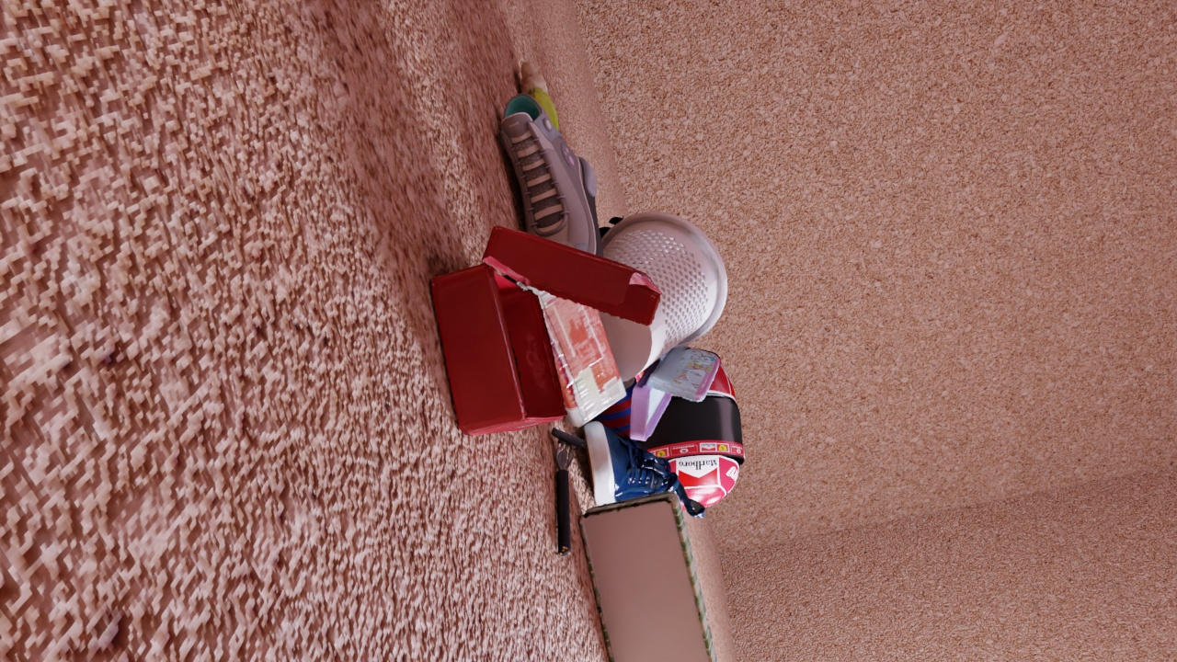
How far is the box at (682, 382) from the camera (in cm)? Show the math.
Endpoints: (629, 434), (719, 357)
Physical size ~ 15.9 cm
Apparent size = sqrt((719 - 629)**2 + (434 - 357)**2) = 118 px
Focal length ~ 840 px
Depth = focal length * physical size / apparent size = 840 * 15.9 / 118 = 113.2 cm
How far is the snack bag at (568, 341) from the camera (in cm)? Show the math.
Endpoints: (522, 280), (576, 426)
Physical size ~ 17.2 cm
Apparent size = sqrt((576 - 522)**2 + (426 - 280)**2) = 156 px
Depth = focal length * physical size / apparent size = 840 * 17.2 / 156 = 92.6 cm
